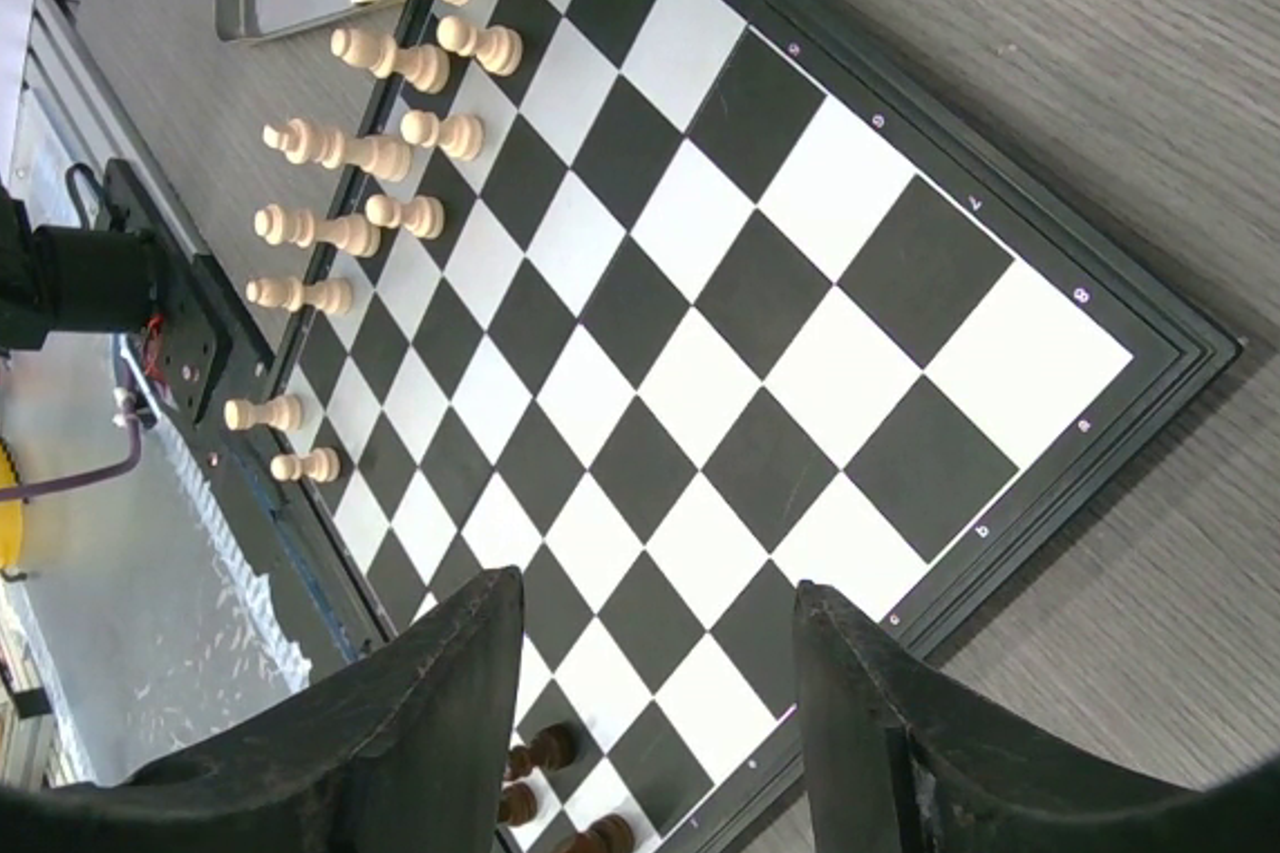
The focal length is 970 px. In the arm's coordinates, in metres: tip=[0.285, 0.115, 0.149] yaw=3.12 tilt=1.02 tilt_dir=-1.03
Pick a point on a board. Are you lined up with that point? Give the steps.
Board: pixel (759, 354)
Going straight down, the gripper lands at: (975, 534)
Gap right in the picture: about -0.066 m
Gap up in the picture: about 0.047 m
Picture right, in the arm's axes = (cos(yaw), sin(yaw)) = (cos(3.12), sin(3.12)) = (-1.000, 0.022)
Picture up, in the arm's axes = (-sin(yaw), cos(yaw)) = (-0.022, -1.000)
Move = gap right * picture right + gap up * picture up = -0.066 * (-1.000, 0.022) + 0.047 * (-0.022, -1.000) = (0.065, -0.048) m
New position = tip + move = (0.285, 0.115) + (0.065, -0.048) = (0.350, 0.067) m
Length of the move = sqrt(0.065^2 + (-0.048)^2) = 0.081 m
Lined up (within 0.02 m)? 0.081 >= 0.02, so no
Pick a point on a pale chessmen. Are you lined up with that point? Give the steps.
Pale chessmen: pixel (477, 41)
Going straight down, the gripper lands at: (975, 534)
Gap right in the picture: about -0.172 m
Gap up in the picture: about 0.155 m
Picture right, in the arm's axes = (cos(yaw), sin(yaw)) = (cos(3.12), sin(3.12)) = (-1.000, 0.022)
Picture up, in the arm's axes = (-sin(yaw), cos(yaw)) = (-0.022, -1.000)
Move = gap right * picture right + gap up * picture up = -0.172 * (-1.000, 0.022) + 0.155 * (-0.022, -1.000) = (0.169, -0.159) m
New position = tip + move = (0.285, 0.115) + (0.169, -0.159) = (0.454, -0.044) m
Length of the move = sqrt(0.169^2 + (-0.159)^2) = 0.232 m
Lined up (within 0.02 m)? 0.232 >= 0.02, so no
